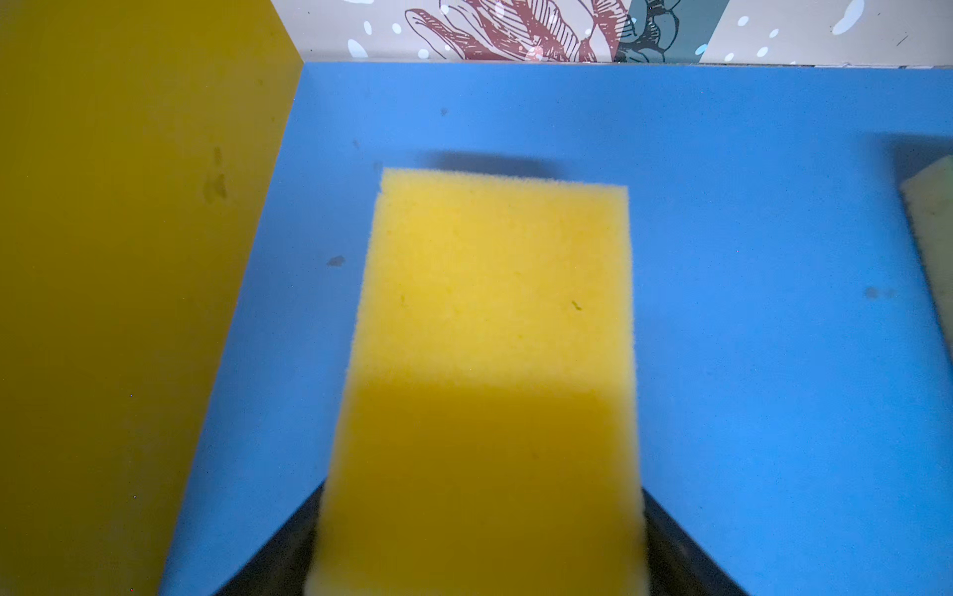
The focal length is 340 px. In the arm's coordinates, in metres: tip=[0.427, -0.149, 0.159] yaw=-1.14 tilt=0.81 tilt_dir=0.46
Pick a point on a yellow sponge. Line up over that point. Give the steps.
Yellow sponge: at (495, 309)
Spot straight below the gripper: (472, 481)
Gap right in the image ≈ 0.007 m
Gap up in the image ≈ 0.040 m
Image right, in the arm's axes = (cos(yaw), sin(yaw)) = (cos(-1.14), sin(-1.14)) = (0.418, -0.909)
Image up, in the arm's axes = (-sin(yaw), cos(yaw)) = (0.909, 0.418)
Move = gap right × image right + gap up × image up = 0.007 × (0.418, -0.909) + 0.040 × (0.909, 0.418) = (0.039, 0.010) m
Target = tip + move = (0.427, -0.149) + (0.039, 0.010) = (0.466, -0.139) m
Length of the move = √(0.039² + 0.010²) = 0.040 m
Already lined up (within 0.02 m)? 0.040 ≥ 0.02, so no
